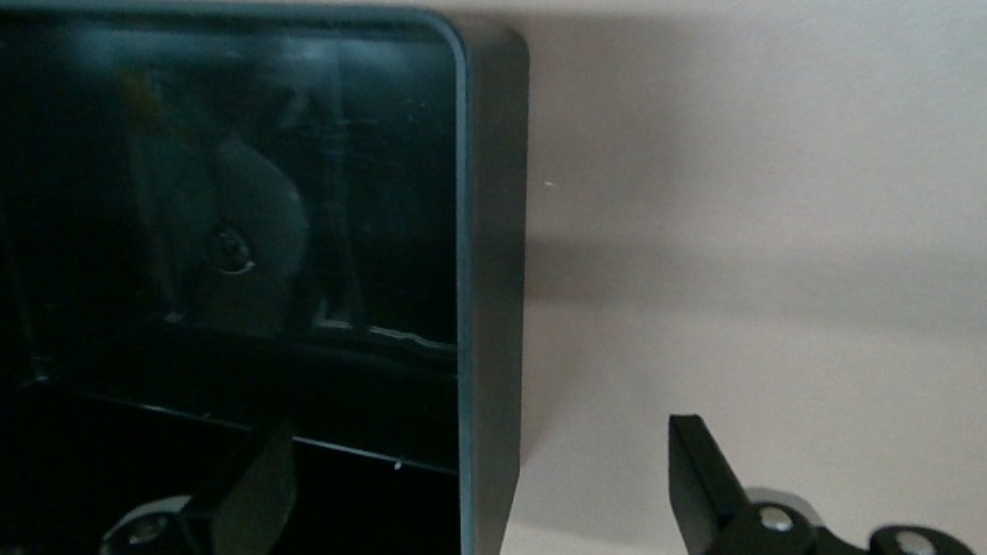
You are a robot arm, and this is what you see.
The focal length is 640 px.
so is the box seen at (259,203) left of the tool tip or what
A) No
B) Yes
B) Yes
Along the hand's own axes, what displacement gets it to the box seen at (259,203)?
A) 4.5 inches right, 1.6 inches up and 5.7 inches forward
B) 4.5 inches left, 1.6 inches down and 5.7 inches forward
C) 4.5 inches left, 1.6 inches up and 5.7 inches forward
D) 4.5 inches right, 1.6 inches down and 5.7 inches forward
C) 4.5 inches left, 1.6 inches up and 5.7 inches forward
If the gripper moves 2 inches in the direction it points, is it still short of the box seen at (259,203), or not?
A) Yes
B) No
A) Yes
